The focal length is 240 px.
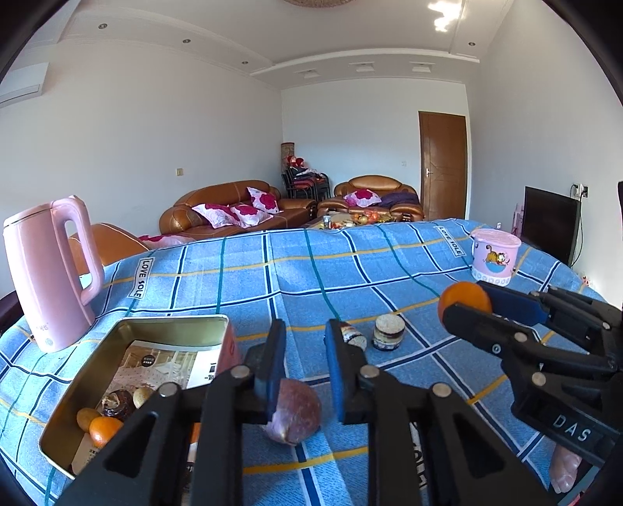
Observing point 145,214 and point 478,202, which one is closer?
point 145,214

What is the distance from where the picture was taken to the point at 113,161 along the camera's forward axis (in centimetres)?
154.4

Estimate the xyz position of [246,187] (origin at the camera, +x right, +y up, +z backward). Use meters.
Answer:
(-0.796, 1.077, -3.075)

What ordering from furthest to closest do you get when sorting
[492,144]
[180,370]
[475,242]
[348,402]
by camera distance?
[492,144], [475,242], [180,370], [348,402]

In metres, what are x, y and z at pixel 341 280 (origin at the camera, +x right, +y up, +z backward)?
(0.058, -0.021, -0.369)

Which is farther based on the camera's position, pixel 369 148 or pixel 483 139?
pixel 369 148

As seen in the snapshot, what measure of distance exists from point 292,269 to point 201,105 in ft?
10.348

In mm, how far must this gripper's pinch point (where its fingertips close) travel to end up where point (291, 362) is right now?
106

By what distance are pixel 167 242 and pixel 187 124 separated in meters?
1.920

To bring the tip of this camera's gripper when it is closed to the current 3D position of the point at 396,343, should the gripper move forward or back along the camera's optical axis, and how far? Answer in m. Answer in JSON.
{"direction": "forward", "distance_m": 0.094}

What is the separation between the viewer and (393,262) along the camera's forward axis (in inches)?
15.98

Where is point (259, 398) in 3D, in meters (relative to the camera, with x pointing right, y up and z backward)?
(-0.015, -0.043, -0.068)

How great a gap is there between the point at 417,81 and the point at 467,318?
476.4 cm

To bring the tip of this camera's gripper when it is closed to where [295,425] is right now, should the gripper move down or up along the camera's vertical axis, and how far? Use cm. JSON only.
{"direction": "down", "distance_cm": 5.8}

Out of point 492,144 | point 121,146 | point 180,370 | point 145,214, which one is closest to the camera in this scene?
point 180,370

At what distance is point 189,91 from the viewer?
2.115 meters

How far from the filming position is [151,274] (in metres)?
0.358

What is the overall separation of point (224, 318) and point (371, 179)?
387.8cm

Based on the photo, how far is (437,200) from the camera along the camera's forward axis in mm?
3639

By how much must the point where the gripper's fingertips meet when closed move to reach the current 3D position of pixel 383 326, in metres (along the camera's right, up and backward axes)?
(0.080, -0.027, -0.097)

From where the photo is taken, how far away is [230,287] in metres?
0.355

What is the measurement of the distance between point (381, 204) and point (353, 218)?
4.702 ft

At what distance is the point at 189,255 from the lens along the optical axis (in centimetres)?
39.8

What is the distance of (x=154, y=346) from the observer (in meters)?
0.231

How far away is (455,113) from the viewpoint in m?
2.903

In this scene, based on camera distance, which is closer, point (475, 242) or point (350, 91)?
point (475, 242)

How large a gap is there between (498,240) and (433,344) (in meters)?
0.243
